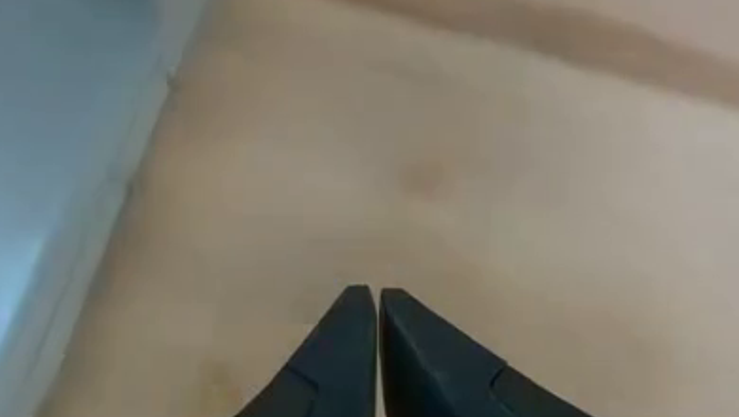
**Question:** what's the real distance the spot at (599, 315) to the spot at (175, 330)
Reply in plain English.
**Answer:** In the real scene, the spot at (599, 315) and the spot at (175, 330) are separated by 0.098 m, point to point.

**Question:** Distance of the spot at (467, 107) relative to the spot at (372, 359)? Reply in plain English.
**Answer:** Between the spot at (372, 359) and the spot at (467, 107), the distance is 0.081 m.

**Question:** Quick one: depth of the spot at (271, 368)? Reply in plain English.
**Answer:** From the lens, the spot at (271, 368) is about 0.144 m away.

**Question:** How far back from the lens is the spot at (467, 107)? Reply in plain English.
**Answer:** The range from the camera to the spot at (467, 107) is 0.143 m.

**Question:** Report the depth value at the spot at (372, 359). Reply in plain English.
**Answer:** From the viewpoint of this photo, the spot at (372, 359) is 0.077 m away.

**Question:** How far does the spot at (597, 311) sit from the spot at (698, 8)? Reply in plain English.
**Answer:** The distance from the spot at (698, 8) to the spot at (597, 311) is 0.071 m.

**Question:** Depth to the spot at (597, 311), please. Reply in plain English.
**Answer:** Relative to the camera, the spot at (597, 311) sits at a depth of 0.140 m.

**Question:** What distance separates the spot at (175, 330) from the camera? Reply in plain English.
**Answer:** The distance from the camera to the spot at (175, 330) comes out to 0.146 m.

